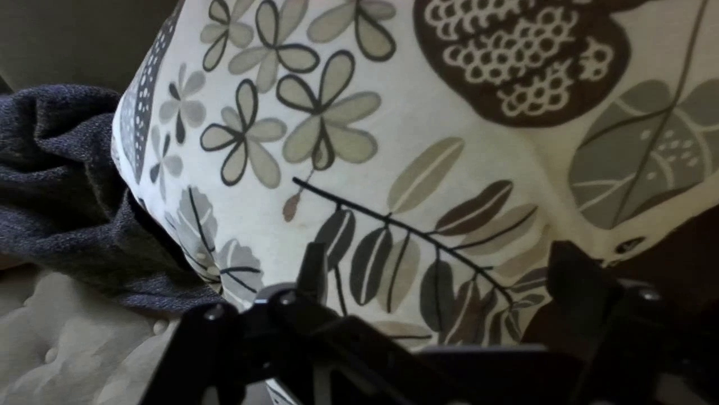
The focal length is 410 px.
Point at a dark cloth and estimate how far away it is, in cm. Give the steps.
Location: (62, 186)
Opposite edges: (16, 91), (127, 306)
Span in pixels = sqrt((127 - 16)^2 + (306 - 91)^2) = 242 px
Physical span: about 25.7 cm
Depth = focal length * physical span / span in pixels = 410 * 25.7 / 242 = 43.5 cm
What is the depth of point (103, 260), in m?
0.471
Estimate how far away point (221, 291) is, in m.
0.289
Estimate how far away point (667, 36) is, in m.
0.198
